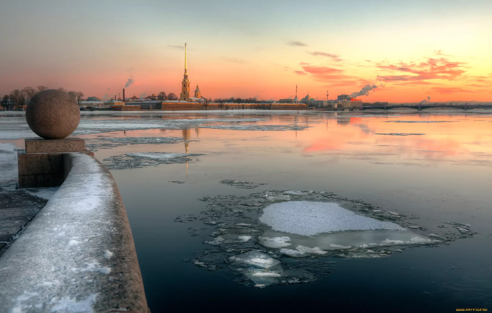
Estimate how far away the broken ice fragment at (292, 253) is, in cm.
451.2
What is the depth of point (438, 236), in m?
5.07
